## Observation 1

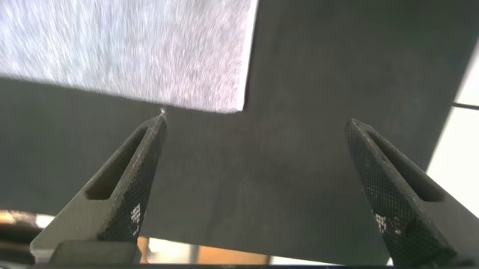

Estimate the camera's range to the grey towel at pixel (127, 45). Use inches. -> Roughly 10.0 in from the viewpoint.
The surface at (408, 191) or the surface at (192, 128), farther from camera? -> The surface at (192, 128) is further.
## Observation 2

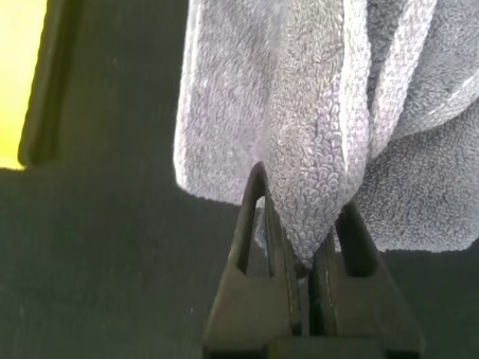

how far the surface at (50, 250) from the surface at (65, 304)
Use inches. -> Approximately 1.4 in.
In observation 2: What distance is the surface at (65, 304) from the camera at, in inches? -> Estimated at 8.6 in.
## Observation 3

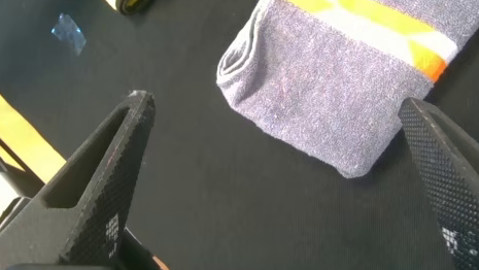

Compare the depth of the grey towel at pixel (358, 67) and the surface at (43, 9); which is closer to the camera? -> That's the grey towel at pixel (358, 67).
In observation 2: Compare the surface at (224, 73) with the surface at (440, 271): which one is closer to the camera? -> The surface at (224, 73) is closer to the camera.
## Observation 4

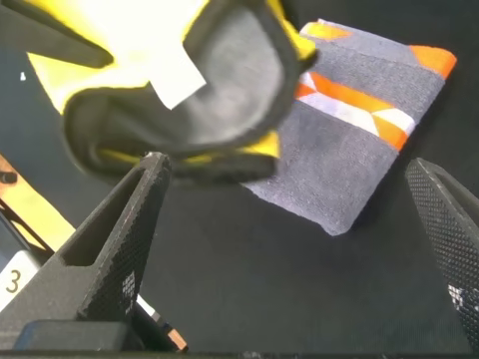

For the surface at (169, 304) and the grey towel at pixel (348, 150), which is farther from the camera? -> the surface at (169, 304)
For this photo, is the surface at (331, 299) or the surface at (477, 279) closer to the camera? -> The surface at (477, 279) is nearer.
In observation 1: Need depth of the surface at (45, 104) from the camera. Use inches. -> Maybe 10.7 in.
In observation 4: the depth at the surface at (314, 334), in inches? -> It's 13.8 in away.
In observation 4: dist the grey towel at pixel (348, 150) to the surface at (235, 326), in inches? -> Roughly 9.8 in.
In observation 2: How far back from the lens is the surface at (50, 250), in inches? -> 8.4 in.
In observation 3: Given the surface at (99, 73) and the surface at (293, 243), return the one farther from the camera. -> The farther one is the surface at (99, 73).
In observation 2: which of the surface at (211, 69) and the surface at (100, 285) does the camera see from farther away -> The farther one is the surface at (100, 285).
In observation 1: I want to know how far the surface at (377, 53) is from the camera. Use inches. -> 10.3 in from the camera.
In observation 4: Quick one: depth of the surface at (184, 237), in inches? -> Maybe 16.9 in.
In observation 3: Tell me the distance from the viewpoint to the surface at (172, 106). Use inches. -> About 15.4 in.
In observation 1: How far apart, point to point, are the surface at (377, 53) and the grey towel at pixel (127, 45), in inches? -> My estimate is 10.5 in.
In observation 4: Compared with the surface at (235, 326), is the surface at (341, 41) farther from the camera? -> No.
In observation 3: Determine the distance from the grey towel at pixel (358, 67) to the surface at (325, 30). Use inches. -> About 1.7 in apart.
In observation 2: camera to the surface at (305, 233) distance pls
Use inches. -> The depth is 3.5 in.
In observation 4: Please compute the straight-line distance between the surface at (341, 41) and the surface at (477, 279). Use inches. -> Close to 12.1 in.
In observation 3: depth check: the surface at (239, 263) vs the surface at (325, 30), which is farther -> I think the surface at (239, 263).
